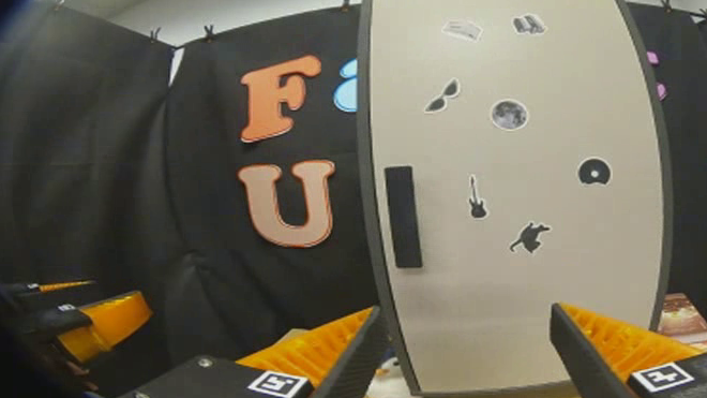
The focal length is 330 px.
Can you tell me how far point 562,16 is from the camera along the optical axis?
0.946 ft

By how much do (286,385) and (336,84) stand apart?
1.026 meters

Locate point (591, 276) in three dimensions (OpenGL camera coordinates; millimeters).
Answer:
(280, -112, -305)

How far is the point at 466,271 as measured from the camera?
365 mm

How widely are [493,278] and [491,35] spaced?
1.135 ft

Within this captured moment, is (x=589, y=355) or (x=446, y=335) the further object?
(x=446, y=335)

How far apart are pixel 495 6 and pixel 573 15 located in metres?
0.108

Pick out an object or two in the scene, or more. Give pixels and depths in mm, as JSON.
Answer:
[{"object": "dark vertical handle", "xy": [403, 217], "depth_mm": 375}, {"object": "plush", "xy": [392, 388], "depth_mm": 536}, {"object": "tall cabinet", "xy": [523, 290], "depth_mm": 342}]

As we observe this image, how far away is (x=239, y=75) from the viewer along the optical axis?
40.78 inches

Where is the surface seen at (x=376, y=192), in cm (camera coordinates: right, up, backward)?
(2.7, 0.9, -39.1)

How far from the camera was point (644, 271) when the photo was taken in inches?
10.69

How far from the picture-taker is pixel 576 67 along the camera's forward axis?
292 mm

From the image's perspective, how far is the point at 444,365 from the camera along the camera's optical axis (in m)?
0.396

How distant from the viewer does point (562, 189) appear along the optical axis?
1.030ft

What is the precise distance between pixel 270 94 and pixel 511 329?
3.379 feet

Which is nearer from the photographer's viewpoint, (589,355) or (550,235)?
(589,355)

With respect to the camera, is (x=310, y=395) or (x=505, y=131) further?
(x=505, y=131)

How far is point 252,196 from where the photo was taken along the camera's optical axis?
1063 mm
